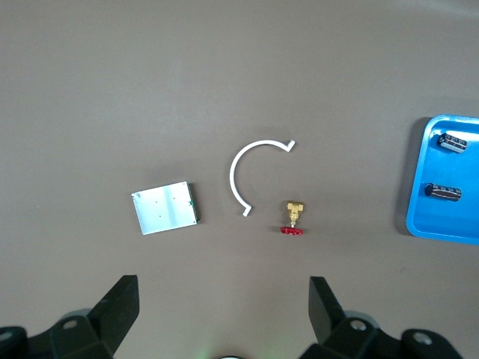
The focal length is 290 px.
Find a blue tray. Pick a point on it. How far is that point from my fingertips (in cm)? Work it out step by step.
Where the fingertips would meet: pixel (223, 292), depth: about 16.4 cm
Blue tray: pixel (435, 218), depth: about 64.9 cm
Forward = object depth - fingertip depth = 64.9 - 16.4 = 48.5 cm
Right of the fingertips: about 44.6 cm
Down from the fingertips: about 1.9 cm
Total distance = sqrt(forward^2 + right^2 + down^2) = sqrt(48.5^2 + 44.6^2 + 1.9^2) = 65.9 cm
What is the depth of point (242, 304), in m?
0.71
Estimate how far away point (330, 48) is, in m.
0.62
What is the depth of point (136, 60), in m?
0.65
